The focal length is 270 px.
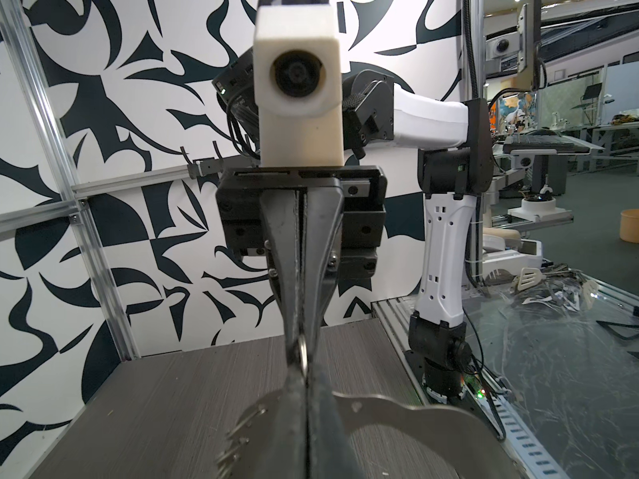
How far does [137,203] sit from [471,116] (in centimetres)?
75.7

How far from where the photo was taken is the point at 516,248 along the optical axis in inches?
35.02

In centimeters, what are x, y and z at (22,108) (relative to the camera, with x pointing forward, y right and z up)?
(54.6, -66.6, 27.4)

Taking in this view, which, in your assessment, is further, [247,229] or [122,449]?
[122,449]

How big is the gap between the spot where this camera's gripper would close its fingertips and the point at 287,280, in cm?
3.7

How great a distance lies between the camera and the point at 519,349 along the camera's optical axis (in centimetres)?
57.5

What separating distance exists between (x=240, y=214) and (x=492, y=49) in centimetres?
76.9

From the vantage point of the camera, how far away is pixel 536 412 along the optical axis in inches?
17.87

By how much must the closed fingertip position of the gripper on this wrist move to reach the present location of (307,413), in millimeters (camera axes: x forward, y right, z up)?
(-23, 3, 4)

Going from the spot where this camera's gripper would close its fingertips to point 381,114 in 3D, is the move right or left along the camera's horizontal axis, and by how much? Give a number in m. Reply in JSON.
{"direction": "right", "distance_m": 0.069}

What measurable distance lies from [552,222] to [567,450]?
101.7cm

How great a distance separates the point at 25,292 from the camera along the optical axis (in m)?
0.520

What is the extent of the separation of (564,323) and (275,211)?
2.517 feet

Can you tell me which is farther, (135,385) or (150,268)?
(150,268)

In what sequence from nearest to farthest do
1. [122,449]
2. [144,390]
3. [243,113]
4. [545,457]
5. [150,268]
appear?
[243,113] → [545,457] → [122,449] → [144,390] → [150,268]

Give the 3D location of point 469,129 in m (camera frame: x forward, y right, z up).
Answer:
(0.404, 0.220, 0.154)

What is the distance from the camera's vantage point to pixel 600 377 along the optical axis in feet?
1.632

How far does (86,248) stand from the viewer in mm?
664

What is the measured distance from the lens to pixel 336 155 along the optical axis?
15.6cm

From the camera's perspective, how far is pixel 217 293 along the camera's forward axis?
29.87 inches

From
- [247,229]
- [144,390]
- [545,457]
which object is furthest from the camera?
[144,390]

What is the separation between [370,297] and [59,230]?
0.824 m

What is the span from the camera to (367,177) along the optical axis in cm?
16.2

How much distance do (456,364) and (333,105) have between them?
46.9 centimetres

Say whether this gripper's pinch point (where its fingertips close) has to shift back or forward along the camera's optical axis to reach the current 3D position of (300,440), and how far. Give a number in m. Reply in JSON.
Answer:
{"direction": "back", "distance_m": 0.032}

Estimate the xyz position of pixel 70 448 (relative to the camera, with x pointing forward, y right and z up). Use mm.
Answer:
(495, -475, -372)
